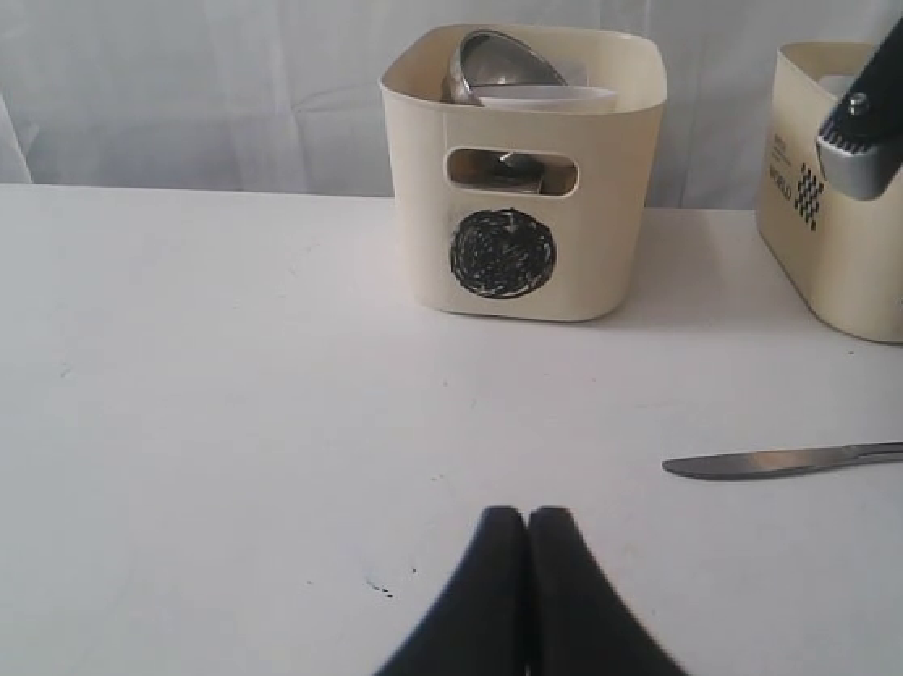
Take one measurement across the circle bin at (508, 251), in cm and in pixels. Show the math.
Actual size ≈ 18.7 cm
Edges: (391, 163), (648, 180)
Size in the image = sqrt((648 - 391)^2 + (180 - 163)^2) = 258 px
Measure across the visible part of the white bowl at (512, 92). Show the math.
Actual size ≈ 11.9 cm
Edges: (474, 95), (615, 101)
Size in the image = sqrt((615 - 474)^2 + (101 - 95)^2) = 141 px
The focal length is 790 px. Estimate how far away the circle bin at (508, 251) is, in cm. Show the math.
Distance = focal length * actual size / size in the image = 790 * 18.7 / 258 = 57.3 cm
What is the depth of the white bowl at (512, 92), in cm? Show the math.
Distance = focal length * actual size / size in the image = 790 * 11.9 / 141 = 66.7 cm
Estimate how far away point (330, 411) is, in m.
0.49
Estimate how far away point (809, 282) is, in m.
0.63
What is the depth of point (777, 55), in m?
0.78
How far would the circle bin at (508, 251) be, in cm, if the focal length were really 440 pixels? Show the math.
Distance = focal length * actual size / size in the image = 440 * 18.7 / 258 = 31.9 cm
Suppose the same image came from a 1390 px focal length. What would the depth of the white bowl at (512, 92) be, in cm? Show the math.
Distance = focal length * actual size / size in the image = 1390 * 11.9 / 141 = 117.3 cm
